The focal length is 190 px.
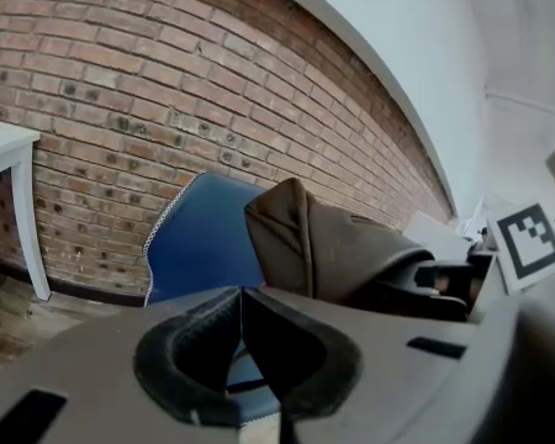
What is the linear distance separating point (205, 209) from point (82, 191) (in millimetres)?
450

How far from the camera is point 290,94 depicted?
22.38 inches

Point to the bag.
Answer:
[334,248]

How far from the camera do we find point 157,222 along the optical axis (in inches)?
14.34

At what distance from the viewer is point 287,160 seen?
2.324 feet

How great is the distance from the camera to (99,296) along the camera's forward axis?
0.613 meters

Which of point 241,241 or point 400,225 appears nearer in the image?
point 241,241

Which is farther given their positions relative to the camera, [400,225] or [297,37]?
[400,225]

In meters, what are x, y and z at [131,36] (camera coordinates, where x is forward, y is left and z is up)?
(0.248, 0.373, 0.500)

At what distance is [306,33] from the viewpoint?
468 millimetres

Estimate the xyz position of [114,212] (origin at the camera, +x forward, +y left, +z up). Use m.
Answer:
(0.487, 0.555, 0.013)

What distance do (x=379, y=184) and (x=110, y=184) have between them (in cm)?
133.9

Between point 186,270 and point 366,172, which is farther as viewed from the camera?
point 366,172

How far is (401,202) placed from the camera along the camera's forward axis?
1393 mm

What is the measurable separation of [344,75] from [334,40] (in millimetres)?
149

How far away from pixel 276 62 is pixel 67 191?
840mm

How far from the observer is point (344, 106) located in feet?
2.300

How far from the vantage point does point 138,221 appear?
549 millimetres
